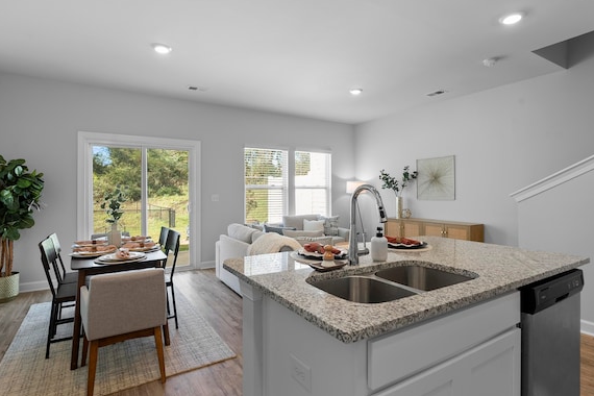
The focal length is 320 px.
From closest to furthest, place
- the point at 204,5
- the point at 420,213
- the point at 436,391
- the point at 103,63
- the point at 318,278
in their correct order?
the point at 436,391 → the point at 318,278 → the point at 204,5 → the point at 103,63 → the point at 420,213

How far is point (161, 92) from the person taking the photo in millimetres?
4721

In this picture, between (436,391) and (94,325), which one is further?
(94,325)

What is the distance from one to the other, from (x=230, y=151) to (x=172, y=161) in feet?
3.21

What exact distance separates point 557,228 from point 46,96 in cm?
612

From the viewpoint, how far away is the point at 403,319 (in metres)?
0.98

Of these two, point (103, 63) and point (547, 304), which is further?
point (103, 63)

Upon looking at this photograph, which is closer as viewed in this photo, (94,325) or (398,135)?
(94,325)

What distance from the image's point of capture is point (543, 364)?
150 cm

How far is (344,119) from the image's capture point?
6594 millimetres

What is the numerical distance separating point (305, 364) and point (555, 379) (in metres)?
1.33

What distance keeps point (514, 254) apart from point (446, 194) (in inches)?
144

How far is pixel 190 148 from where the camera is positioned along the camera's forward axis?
5233mm

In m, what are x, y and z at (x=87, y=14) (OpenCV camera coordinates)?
(-1.74, -1.52, 2.63)

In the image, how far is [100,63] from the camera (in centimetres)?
364

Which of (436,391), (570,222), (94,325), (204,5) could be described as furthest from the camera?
(570,222)

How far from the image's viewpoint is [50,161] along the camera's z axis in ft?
13.9

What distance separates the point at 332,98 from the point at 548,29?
9.10 feet

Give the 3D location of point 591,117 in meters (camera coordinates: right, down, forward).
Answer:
(3.44, -0.95, 3.78)

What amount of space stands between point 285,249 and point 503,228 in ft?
11.1

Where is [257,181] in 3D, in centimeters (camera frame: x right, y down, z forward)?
(-72, -30, 598)

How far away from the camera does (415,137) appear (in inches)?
229

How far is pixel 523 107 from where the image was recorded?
4380mm
